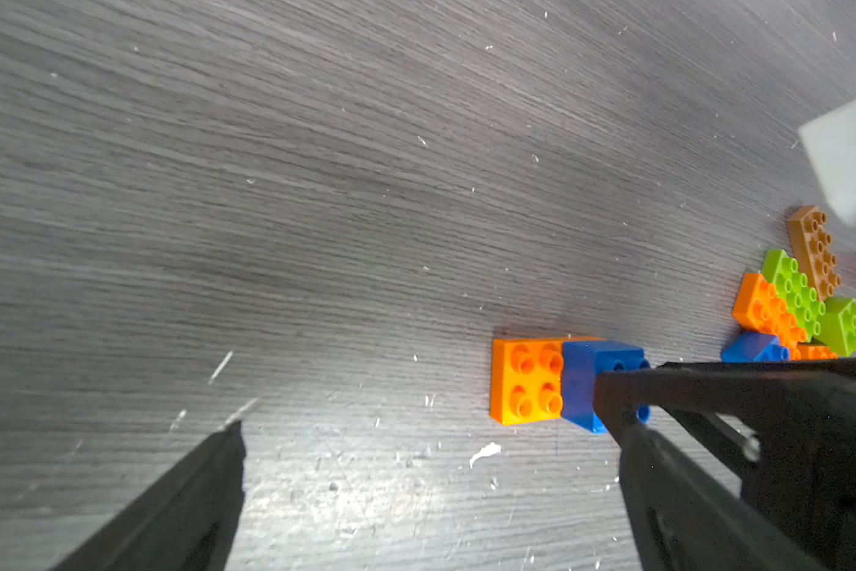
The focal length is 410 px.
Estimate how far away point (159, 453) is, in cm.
12.5
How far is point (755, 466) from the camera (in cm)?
9.8
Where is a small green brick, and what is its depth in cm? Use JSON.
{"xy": [778, 270], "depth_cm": 28.5}
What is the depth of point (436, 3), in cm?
18.1
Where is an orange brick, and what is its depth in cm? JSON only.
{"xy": [527, 362], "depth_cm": 17.6}
